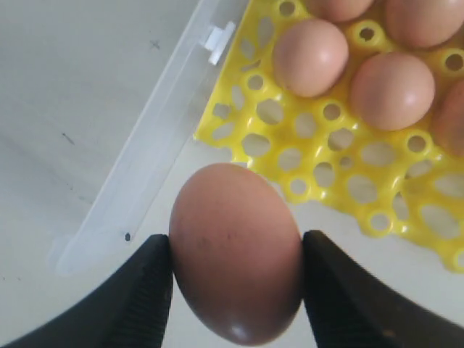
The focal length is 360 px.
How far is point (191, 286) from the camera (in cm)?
10.5
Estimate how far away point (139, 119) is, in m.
0.278
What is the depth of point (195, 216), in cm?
10.6
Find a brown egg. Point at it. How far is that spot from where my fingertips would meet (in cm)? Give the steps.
Where the fingertips would meet: pixel (235, 260), depth: about 12.0 cm
Brown egg: pixel (235, 239), depth: about 10.0 cm
Forward = object depth - fingertip depth = 10.0 - 12.0 = -2.0 cm
Right of the fingertips: about 0.0 cm
Down from the fingertips: about -1.2 cm
Distance = sqrt(forward^2 + right^2 + down^2) = sqrt((-2.0)^2 + 0.0^2 + (-1.2)^2) = 2.3 cm
